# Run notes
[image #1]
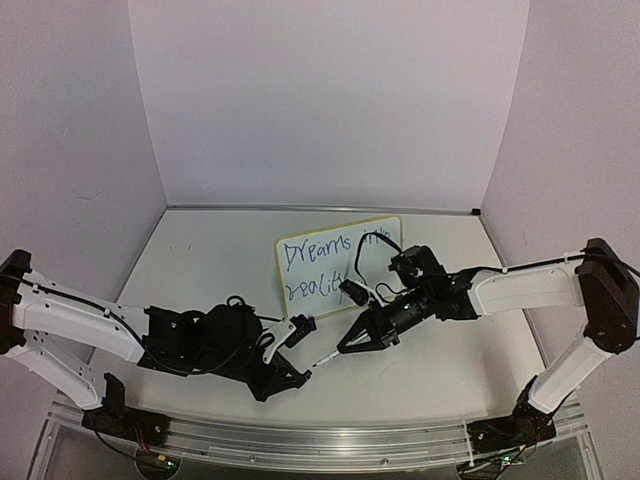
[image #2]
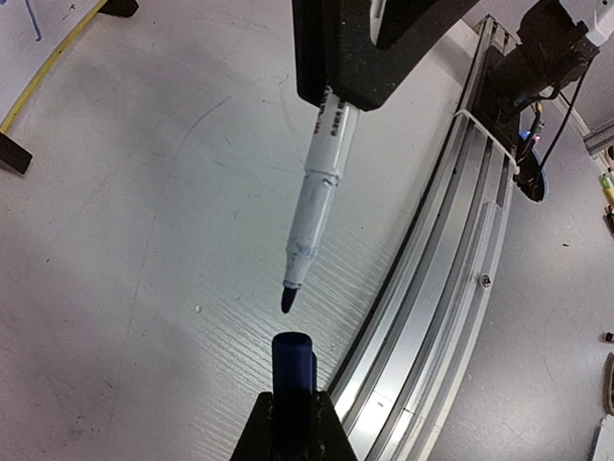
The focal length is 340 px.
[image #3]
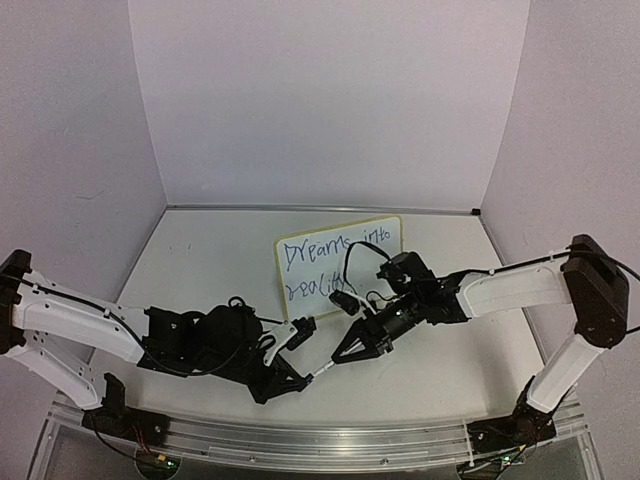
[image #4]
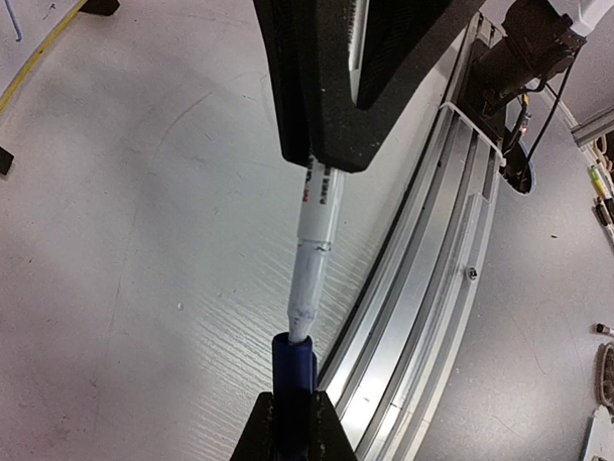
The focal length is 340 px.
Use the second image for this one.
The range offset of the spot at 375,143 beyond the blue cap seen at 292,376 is 7.4 in.
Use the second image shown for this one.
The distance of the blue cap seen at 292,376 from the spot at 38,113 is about 9.1 in.
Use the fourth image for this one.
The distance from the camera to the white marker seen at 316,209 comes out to 3.3 in.
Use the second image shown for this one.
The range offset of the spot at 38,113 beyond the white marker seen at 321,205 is 3.7 in.
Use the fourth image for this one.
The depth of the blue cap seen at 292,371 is 3.4 in.
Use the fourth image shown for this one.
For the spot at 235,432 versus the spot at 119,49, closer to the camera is the spot at 235,432.
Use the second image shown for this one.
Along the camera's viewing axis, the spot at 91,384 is 5.9 in out.
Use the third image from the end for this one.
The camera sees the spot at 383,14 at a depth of 3.3 in.
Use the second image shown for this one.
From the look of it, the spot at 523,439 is 9.2 in from the camera.
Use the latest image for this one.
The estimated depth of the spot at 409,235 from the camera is 9.9 in.
